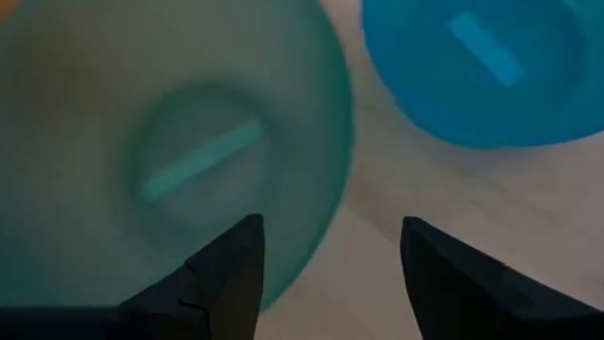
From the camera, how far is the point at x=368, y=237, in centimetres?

19.0 centimetres

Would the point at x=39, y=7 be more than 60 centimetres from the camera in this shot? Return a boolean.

False

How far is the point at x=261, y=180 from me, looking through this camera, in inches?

8.0 inches

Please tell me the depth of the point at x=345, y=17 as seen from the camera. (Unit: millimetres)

214 millimetres

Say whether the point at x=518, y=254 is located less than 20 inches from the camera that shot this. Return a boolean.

True

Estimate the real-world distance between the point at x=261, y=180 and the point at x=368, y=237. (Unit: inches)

2.5 inches

